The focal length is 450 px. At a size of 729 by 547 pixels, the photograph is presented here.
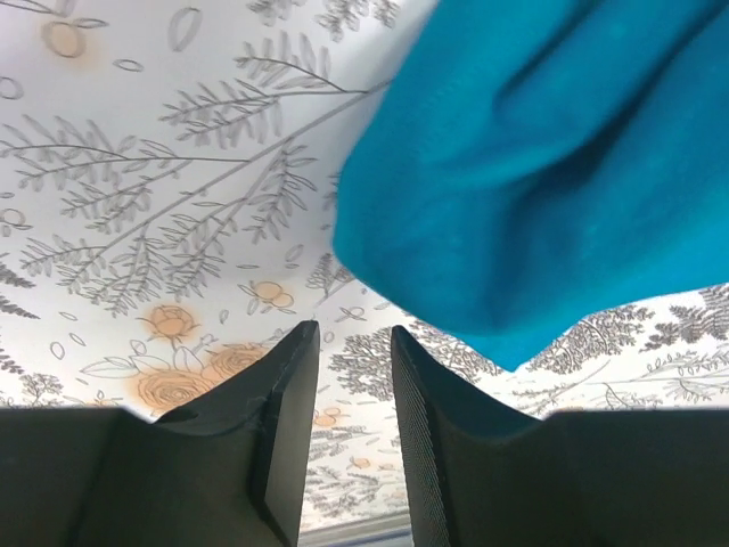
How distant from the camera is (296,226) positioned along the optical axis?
15.1cm

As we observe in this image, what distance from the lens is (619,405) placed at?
25.3cm

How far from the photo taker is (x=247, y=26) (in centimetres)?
10.7

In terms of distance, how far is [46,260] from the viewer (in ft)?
0.509

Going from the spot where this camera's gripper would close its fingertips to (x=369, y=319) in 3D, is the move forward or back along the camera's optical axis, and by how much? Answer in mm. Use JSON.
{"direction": "forward", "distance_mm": 38}

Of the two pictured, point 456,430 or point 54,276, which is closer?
point 456,430

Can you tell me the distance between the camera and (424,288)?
156 millimetres

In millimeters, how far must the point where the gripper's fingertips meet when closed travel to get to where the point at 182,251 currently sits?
65

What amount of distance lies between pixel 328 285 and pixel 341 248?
2.4 centimetres

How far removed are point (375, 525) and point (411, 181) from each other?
0.347 meters

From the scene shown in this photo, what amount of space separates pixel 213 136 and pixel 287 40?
1.35 inches

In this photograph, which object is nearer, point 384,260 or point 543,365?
point 384,260

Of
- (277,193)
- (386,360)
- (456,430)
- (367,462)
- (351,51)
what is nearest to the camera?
(456,430)

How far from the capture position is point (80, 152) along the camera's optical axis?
12.8 cm

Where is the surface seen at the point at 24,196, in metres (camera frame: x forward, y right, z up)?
(0.137, -0.103, 0.025)

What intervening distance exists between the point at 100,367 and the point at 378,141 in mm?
163

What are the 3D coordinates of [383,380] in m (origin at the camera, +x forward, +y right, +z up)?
(0.220, 0.014, -0.050)

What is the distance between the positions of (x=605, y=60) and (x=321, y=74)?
0.236 feet

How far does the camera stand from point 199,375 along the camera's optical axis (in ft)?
0.686

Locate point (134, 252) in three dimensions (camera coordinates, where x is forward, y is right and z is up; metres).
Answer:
(0.155, -0.077, 0.009)

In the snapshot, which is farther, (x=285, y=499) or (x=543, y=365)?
(x=543, y=365)

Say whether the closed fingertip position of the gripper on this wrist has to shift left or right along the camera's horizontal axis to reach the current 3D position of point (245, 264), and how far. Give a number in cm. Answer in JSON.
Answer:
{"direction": "left", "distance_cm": 3.8}

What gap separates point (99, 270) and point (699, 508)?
17.5 cm

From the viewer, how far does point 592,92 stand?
0.383 ft

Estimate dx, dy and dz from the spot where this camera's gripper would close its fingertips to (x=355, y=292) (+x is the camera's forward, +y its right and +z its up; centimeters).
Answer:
(2.6, 0.2, 1.2)

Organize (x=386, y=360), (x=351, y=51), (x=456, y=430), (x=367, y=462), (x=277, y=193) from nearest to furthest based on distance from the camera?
(x=456, y=430) → (x=351, y=51) → (x=277, y=193) → (x=386, y=360) → (x=367, y=462)

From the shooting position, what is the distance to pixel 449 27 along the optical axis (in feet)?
0.351
